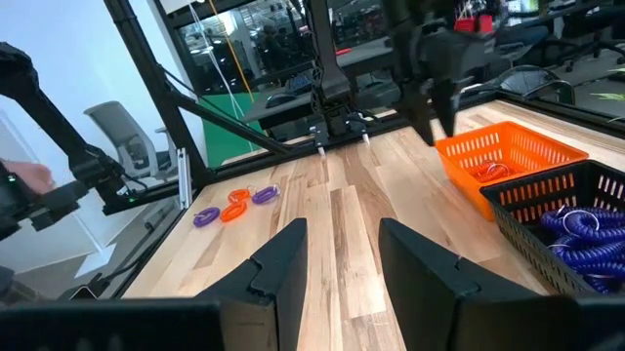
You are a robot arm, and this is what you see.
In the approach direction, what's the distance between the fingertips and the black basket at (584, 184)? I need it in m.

0.193 meters.

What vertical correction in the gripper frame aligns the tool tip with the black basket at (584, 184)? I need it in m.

0.061 meters down.

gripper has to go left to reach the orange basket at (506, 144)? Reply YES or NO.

NO.

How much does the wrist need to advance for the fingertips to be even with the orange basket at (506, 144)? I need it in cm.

33.8 centimeters.

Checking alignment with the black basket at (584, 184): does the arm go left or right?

Right.

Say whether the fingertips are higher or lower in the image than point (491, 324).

Higher.

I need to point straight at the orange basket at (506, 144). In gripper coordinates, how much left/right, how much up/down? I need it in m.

0.256 meters to the right and 0.059 meters down.

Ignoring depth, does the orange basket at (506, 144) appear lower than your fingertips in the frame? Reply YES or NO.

NO.

